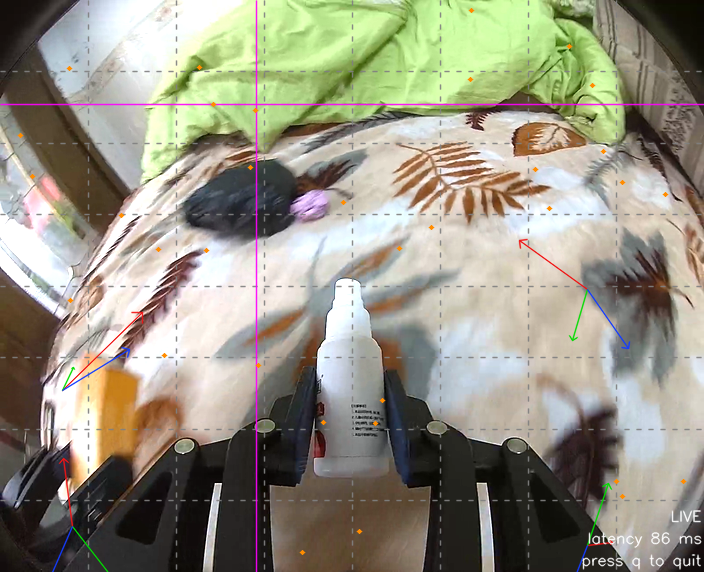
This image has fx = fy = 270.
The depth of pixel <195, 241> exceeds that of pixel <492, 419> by 6 inches.
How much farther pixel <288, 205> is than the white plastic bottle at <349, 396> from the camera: 5 inches.
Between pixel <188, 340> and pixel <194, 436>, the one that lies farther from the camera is pixel <188, 340>.
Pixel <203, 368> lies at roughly 7 inches from the camera.
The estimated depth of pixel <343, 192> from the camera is 10 inches.
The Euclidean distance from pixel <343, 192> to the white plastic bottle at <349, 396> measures 8 inches.
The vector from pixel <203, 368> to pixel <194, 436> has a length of 2 inches.
